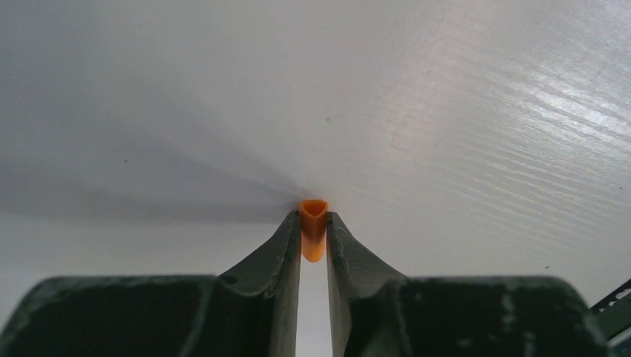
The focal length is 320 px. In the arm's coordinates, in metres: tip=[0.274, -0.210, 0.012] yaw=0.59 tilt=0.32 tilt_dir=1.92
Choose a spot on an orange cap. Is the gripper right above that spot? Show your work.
Orange cap: pixel (314, 207)
Where the gripper would land: (313, 217)
Gap right in the picture ≈ 0.000 m
Gap up in the picture ≈ 0.006 m
Picture right, in the arm's axes = (cos(yaw), sin(yaw)) = (cos(0.59), sin(0.59)) = (0.831, 0.556)
Picture up, in the arm's axes = (-sin(yaw), cos(yaw)) = (-0.556, 0.831)
Move = gap right * picture right + gap up * picture up = 0.000 * (0.831, 0.556) + 0.006 * (-0.556, 0.831) = (-0.003, 0.005) m
New position = tip + move = (0.274, -0.210) + (-0.003, 0.005) = (0.271, -0.205) m
Distance to move = sqrt((-0.003)^2 + 0.005^2) = 0.006 m
Lined up (within 0.02 m)? 0.006 < 0.02, so yes
